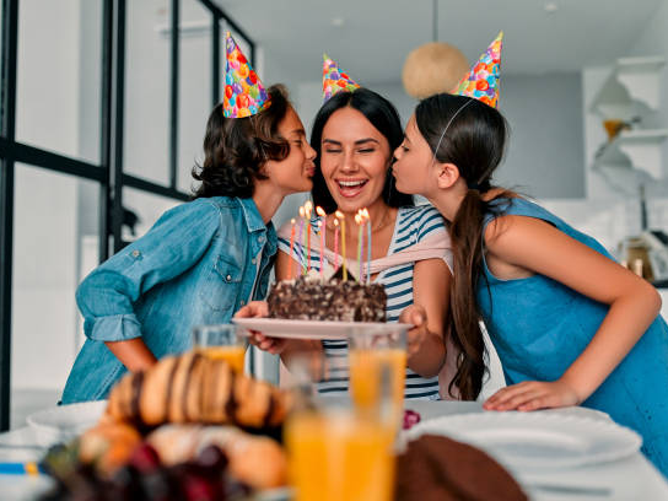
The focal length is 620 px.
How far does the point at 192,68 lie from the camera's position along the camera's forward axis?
12.7 feet

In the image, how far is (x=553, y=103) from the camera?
5.24m

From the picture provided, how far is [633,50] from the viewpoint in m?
4.62

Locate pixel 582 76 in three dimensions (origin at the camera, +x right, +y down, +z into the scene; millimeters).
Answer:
(2110, -1474, 5190)

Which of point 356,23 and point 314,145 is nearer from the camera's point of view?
point 314,145

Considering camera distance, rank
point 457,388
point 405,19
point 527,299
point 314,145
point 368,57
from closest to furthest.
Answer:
1. point 527,299
2. point 457,388
3. point 314,145
4. point 405,19
5. point 368,57

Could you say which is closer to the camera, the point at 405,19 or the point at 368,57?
the point at 405,19

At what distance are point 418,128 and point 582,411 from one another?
0.85 metres

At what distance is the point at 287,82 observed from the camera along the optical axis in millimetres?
5381

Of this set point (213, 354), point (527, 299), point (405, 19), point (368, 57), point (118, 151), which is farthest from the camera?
point (368, 57)

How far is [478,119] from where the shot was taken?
1.50 metres

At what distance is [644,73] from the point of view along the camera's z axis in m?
3.76

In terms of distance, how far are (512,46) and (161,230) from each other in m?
3.97

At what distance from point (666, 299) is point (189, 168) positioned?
8.62ft

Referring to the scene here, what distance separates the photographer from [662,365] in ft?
4.08

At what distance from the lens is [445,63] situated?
3.17 meters

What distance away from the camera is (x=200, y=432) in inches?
21.5

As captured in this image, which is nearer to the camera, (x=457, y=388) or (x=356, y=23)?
(x=457, y=388)

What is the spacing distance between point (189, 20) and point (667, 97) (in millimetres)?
3028

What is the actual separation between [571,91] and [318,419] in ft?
17.9

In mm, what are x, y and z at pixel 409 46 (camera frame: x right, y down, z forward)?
(574, -1554, 4668)

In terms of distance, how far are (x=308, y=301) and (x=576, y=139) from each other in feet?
15.2

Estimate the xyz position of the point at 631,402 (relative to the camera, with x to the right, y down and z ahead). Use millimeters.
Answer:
(599, 305, 1229)
